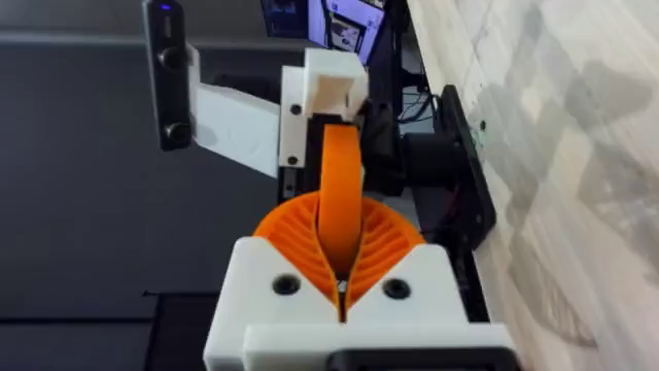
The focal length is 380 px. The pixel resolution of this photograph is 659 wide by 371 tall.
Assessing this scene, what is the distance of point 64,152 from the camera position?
3.352 metres

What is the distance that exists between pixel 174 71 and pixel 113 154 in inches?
140.72

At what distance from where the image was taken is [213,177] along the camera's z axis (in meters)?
3.330

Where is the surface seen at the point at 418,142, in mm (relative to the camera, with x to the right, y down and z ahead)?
(95, -42, 423)

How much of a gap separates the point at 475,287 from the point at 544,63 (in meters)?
0.242

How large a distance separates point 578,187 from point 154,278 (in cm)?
301.0

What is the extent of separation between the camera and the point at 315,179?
29.6 centimetres

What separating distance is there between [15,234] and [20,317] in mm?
692

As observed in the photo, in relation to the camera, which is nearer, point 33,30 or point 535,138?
point 535,138

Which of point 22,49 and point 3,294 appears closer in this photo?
point 3,294

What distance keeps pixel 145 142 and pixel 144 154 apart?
140mm

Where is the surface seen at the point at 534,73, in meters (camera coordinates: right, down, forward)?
(0.164, -0.087, 0.306)

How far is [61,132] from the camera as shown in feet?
11.413

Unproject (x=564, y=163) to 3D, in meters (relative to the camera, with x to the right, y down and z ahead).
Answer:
(0.163, -0.012, 0.266)

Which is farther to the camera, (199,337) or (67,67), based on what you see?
(67,67)

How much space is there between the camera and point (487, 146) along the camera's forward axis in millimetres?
390

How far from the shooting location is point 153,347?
78.11 inches

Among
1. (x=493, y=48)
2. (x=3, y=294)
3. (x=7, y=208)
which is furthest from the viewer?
(x=7, y=208)

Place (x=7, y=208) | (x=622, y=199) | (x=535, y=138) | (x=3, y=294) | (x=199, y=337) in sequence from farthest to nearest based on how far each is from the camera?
(x=7, y=208)
(x=3, y=294)
(x=199, y=337)
(x=535, y=138)
(x=622, y=199)

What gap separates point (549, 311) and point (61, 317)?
10.381ft

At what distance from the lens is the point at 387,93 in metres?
0.987

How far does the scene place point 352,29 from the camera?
3.604 feet

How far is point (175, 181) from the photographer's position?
10.735 ft
